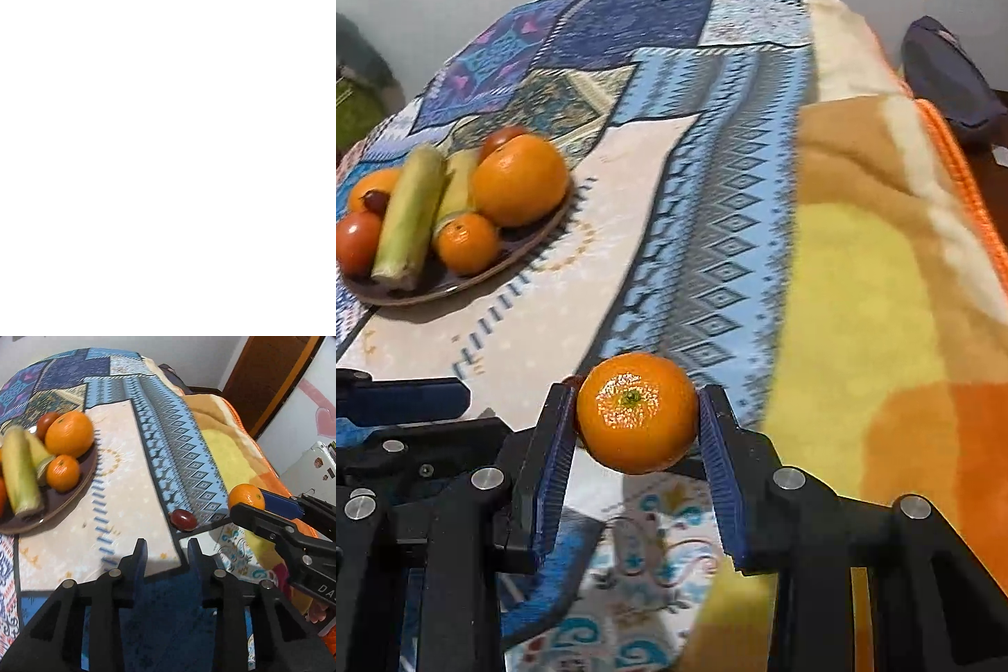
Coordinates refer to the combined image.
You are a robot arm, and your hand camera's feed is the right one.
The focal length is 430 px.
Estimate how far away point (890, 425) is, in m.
0.138
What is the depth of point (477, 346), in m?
0.220
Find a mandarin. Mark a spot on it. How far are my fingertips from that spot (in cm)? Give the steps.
Where the fingertips would meet: at (635, 414), depth ≈ 12.9 cm
Mandarin: at (636, 412), depth ≈ 10.4 cm
Forward = object depth − fingertip depth = 10.4 − 12.9 = -2.5 cm
Right of the fingertips ≈ 0.0 cm
Down from the fingertips ≈ -0.7 cm
Total distance = √(forward² + right² + down²) = √((-2.5)² + 0.0² + (-0.7)²) = 2.6 cm
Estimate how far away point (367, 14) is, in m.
1.167
